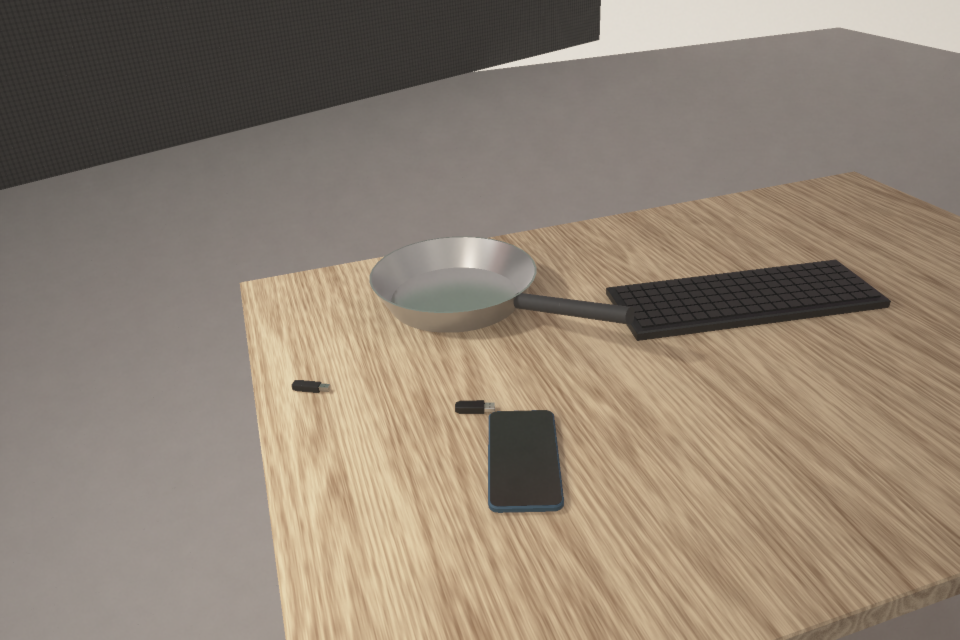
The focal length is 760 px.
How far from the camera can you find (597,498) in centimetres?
74.5

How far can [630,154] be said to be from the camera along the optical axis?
354.9cm

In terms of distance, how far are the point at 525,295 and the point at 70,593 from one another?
44.23 inches

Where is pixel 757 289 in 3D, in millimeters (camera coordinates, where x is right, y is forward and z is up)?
(389, 1060, 43)

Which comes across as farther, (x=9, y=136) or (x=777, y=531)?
(x=9, y=136)

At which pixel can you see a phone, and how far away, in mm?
(523,462), 783 mm

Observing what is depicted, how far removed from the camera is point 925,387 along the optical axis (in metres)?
0.875

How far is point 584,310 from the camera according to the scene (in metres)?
0.947

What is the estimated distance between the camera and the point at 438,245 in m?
1.185

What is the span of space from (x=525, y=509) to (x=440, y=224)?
2.286 metres

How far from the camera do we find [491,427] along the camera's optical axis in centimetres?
83.5

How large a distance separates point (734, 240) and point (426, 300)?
52.2 centimetres

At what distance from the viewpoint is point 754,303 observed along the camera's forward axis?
3.361 feet

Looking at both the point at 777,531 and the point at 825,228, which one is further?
the point at 825,228

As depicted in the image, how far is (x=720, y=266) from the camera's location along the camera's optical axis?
1159 mm

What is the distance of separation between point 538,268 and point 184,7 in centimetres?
337.5

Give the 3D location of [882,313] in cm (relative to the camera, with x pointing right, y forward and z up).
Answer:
(54.3, 102.0, 0.9)

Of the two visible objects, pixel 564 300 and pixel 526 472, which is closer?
pixel 526 472
